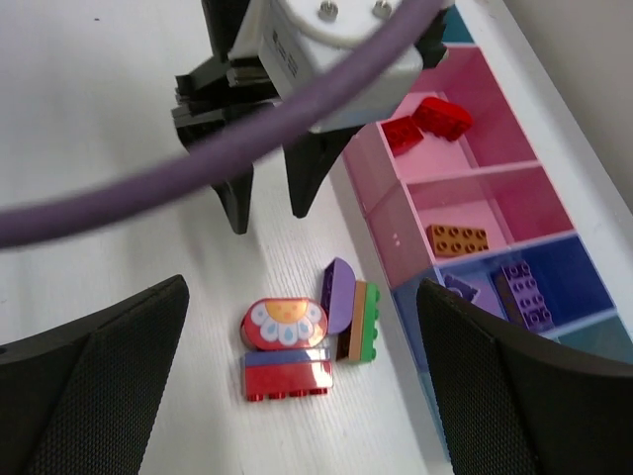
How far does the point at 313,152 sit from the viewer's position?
0.235 meters

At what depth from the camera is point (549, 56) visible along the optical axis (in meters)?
0.565

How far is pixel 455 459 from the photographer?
108 millimetres

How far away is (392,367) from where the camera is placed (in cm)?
33.3

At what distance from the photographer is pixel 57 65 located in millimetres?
353

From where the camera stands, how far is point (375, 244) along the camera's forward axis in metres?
0.374

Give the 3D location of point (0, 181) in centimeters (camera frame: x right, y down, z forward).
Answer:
(-25.0, -4.9, 30.2)

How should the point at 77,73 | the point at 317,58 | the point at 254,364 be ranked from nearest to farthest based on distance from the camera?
1. the point at 317,58
2. the point at 254,364
3. the point at 77,73

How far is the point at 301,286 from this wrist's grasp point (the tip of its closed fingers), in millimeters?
190

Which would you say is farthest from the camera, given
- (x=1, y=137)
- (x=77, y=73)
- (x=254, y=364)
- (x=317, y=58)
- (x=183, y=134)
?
(x=77, y=73)

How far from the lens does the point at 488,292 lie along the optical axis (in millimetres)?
382

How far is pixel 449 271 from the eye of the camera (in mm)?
323

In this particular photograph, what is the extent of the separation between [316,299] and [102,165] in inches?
8.55

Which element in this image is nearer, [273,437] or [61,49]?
[273,437]

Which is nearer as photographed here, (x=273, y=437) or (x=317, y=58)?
(x=317, y=58)

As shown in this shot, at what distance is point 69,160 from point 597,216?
581mm

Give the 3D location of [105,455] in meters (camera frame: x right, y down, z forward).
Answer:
(-0.052, 0.052, 0.093)

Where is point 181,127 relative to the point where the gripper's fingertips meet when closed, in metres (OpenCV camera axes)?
(-0.074, -0.086, 0.081)

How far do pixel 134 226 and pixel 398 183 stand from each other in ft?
0.721

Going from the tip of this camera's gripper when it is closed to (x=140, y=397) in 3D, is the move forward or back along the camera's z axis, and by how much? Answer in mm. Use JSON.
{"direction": "back", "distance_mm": 38}

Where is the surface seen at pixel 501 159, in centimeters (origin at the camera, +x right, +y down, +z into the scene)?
(19.9, -9.0, 41.3)

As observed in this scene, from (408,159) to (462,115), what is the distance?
0.252 feet

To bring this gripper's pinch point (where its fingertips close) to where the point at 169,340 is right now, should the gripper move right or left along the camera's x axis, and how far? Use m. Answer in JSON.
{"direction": "left", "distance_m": 0.044}

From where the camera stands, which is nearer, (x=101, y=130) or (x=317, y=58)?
(x=317, y=58)

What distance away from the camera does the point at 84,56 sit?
36.4 centimetres

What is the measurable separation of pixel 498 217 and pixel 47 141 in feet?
1.454

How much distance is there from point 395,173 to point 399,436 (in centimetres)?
21.4
